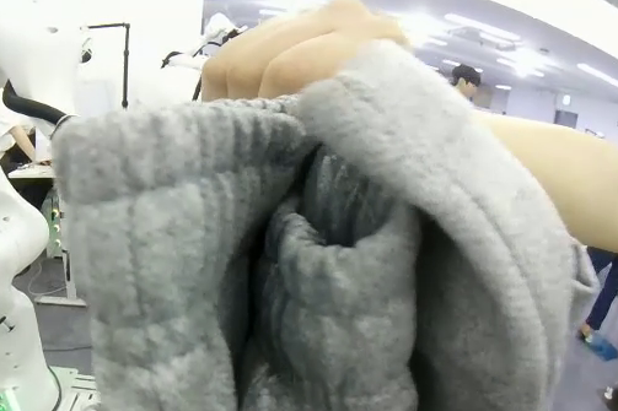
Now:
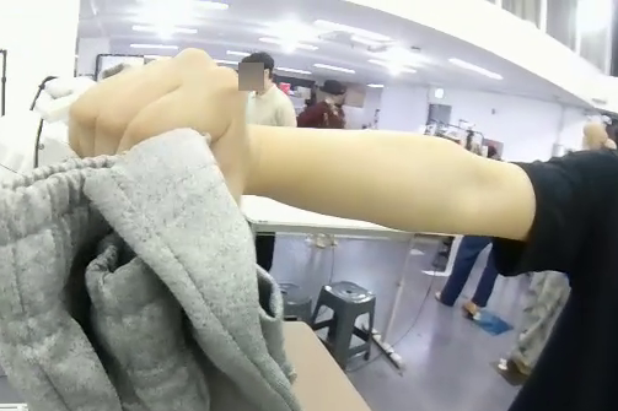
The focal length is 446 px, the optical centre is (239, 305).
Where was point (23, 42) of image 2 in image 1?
[147, 16]
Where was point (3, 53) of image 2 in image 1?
[125, 26]
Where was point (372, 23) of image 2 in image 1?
[501, 21]
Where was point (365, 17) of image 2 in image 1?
[494, 14]
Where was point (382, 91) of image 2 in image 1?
[509, 93]
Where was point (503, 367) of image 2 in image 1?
[608, 396]
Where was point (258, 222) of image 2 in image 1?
hidden
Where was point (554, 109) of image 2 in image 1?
out of view
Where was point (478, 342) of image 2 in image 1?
[588, 367]
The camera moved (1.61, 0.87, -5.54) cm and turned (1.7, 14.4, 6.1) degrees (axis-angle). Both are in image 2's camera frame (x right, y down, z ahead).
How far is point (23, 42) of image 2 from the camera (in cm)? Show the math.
Same point in image 1: (147, 16)
Lens distortion: too large to triangulate
Depth ≈ 286.7 cm
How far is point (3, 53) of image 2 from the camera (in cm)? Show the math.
Same point in image 1: (125, 26)
Lens distortion: too large to triangulate
Depth ≈ 192.3 cm
